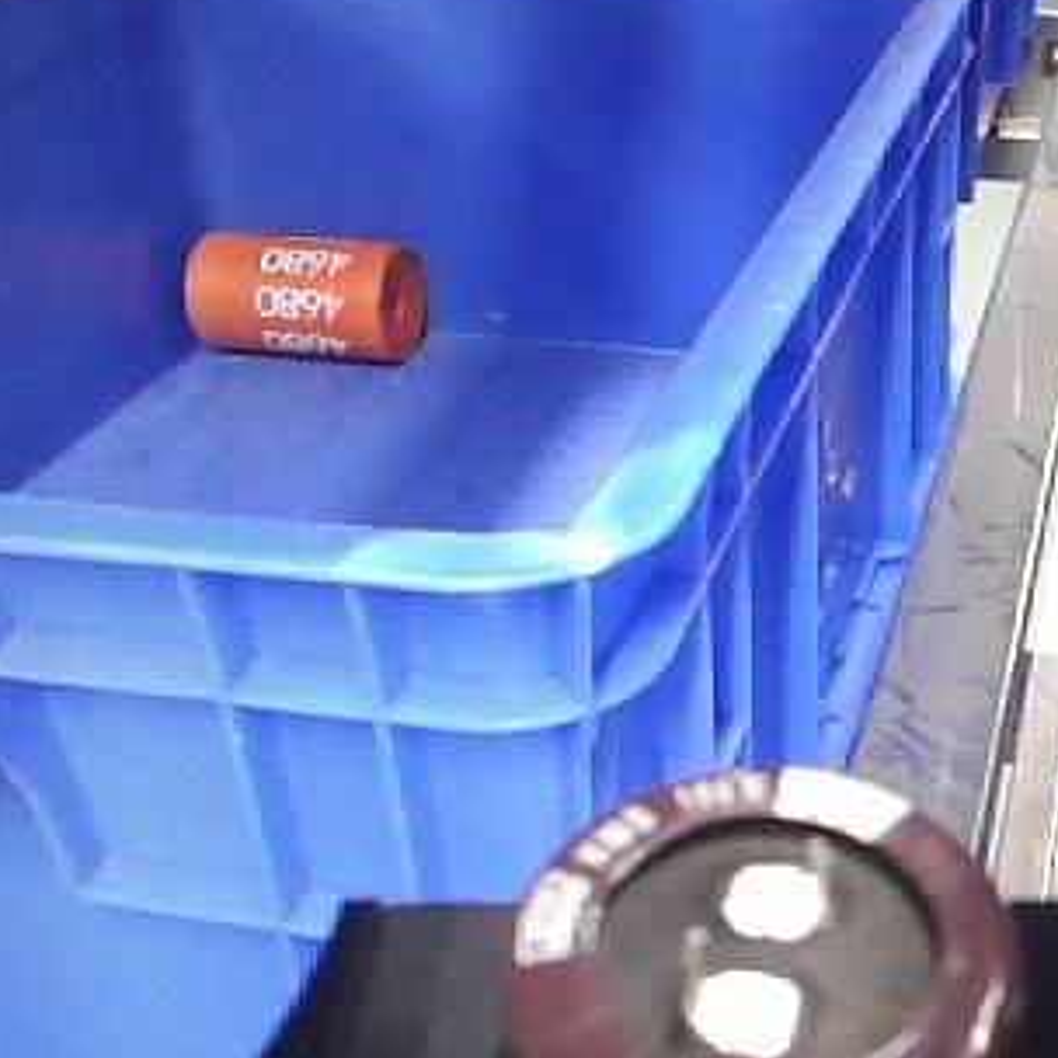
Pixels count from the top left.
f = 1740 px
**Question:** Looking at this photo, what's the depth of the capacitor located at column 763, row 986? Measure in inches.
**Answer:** 3.7in

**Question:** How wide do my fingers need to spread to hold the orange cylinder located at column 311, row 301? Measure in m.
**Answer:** 0.046m

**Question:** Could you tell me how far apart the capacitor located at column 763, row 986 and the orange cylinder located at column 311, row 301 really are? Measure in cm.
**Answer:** 61.5cm

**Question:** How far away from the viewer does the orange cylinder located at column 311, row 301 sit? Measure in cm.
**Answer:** 67.1cm

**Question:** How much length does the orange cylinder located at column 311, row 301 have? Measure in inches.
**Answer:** 3.7in

